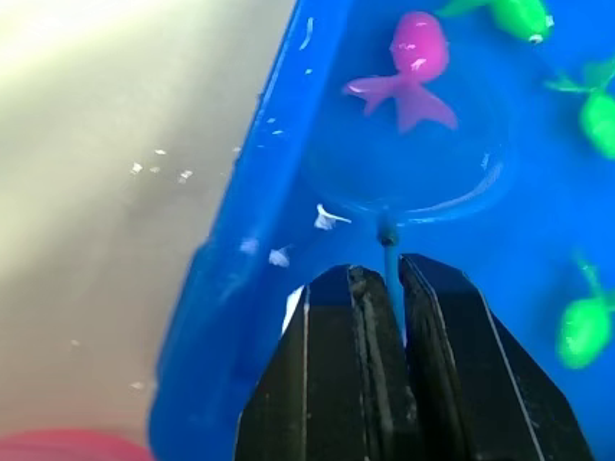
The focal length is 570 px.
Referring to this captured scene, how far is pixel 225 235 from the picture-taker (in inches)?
4.21

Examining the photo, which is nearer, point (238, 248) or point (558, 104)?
point (238, 248)

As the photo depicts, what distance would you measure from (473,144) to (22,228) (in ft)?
0.422

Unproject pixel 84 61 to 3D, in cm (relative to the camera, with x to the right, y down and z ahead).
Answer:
(-6.7, -5.1, 17.5)

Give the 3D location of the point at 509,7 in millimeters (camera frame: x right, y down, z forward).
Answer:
(61, -67, 165)

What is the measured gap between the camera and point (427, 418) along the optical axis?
0.067 metres

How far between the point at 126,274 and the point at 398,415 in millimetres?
122

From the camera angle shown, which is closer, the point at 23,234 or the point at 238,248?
the point at 238,248

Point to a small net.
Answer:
[408, 164]

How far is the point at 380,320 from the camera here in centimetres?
7.1

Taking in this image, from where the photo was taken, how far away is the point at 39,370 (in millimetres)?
158

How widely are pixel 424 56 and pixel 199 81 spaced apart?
0.227 ft

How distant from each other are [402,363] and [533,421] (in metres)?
0.015

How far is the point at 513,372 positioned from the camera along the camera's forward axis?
0.062 metres

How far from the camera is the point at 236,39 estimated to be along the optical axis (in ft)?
0.581

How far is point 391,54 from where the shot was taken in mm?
156

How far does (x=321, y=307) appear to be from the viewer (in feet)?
0.238

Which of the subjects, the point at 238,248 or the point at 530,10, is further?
the point at 530,10
